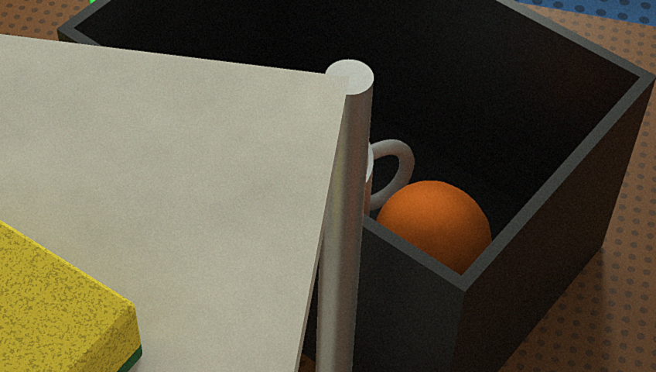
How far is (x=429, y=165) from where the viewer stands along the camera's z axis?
0.927 metres

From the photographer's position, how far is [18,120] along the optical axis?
20.89 inches

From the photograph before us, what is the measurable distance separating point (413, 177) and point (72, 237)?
1.498 feet

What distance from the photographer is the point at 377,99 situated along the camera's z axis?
0.942 meters

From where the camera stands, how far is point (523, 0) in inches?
83.21

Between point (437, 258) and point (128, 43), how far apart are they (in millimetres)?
243

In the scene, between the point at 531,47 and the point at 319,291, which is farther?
the point at 531,47

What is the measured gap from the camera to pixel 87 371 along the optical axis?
0.427m

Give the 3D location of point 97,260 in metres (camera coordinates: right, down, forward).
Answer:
(-0.088, 0.028, 0.487)

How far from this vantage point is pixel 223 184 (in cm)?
51.2

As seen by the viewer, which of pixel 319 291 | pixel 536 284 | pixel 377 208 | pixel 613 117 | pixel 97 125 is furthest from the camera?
pixel 377 208

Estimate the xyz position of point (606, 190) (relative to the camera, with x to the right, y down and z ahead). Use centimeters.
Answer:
(17.6, 0.3, 80.6)

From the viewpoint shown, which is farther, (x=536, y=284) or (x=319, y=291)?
(x=536, y=284)

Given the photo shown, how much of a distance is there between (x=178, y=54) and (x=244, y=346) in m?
0.448

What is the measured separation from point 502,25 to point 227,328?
39.8 centimetres

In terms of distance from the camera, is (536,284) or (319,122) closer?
(319,122)

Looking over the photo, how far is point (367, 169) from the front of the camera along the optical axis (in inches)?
31.60

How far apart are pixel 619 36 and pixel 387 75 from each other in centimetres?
22.2

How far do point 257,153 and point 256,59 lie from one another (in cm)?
46.0

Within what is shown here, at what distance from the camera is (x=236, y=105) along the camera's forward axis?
53.9 cm

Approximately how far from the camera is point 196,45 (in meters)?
0.894

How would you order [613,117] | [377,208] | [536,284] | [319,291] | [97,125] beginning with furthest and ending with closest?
[377,208], [536,284], [613,117], [319,291], [97,125]

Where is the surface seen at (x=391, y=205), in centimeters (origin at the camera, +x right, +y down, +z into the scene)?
(4.0, 1.2, 79.9)
